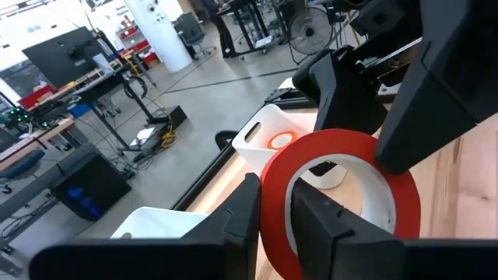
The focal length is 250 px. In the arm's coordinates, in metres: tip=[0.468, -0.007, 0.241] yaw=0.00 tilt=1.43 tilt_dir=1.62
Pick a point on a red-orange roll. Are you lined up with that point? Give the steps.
Red-orange roll: at (274, 204)
Where the gripper would land if lowered straight down: (274, 186)
Gap right in the image ≈ 0.000 m
Gap up in the image ≈ -0.015 m
Image right, in the arm's axes = (cos(yaw), sin(yaw)) = (cos(0.00), sin(0.00)) = (1.000, 0.000)
Image up, in the arm's axes = (-sin(yaw), cos(yaw)) = (0.000, 1.000)
Move = gap right × image right + gap up × image up = 0.000 × (1.000, 0.000) + (-0.015) × (0.000, 1.000) = (0.000, -0.015) m
New position = tip + move = (0.468, -0.007) + (0.000, -0.015) = (0.468, -0.022) m
Distance to move = √(0.000² + (-0.015)²) = 0.015 m
Lined up (within 0.02 m)? 0.015 < 0.02, so yes
